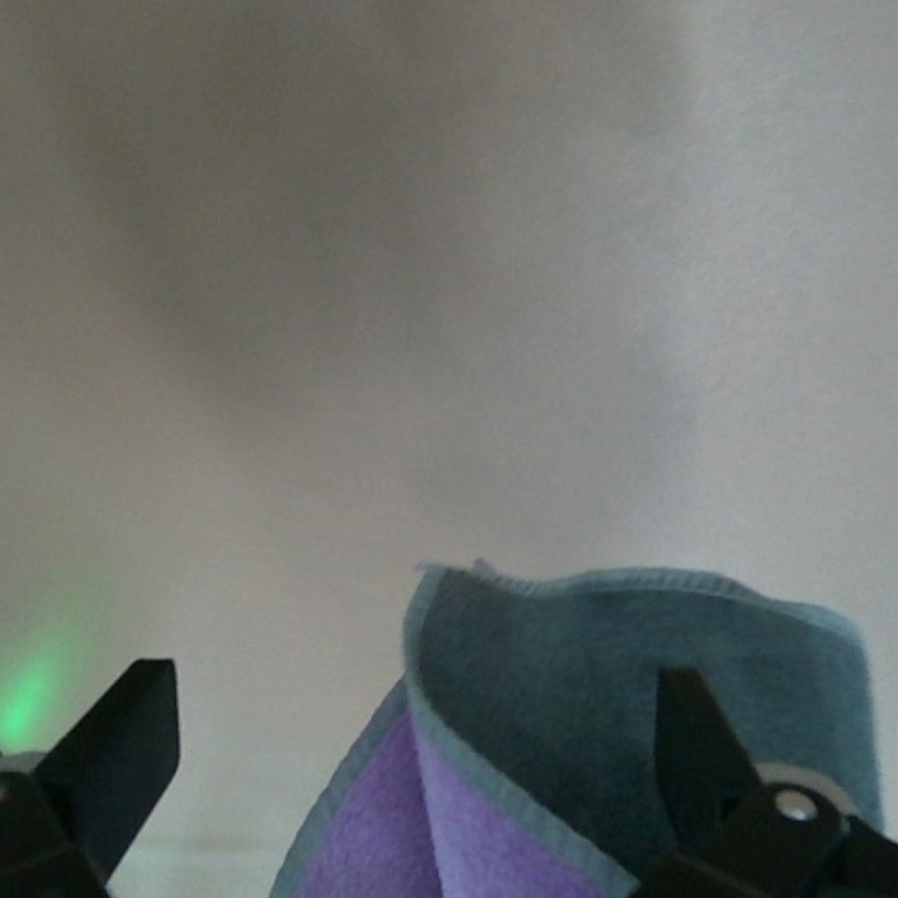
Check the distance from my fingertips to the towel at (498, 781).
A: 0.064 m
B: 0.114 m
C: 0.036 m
C

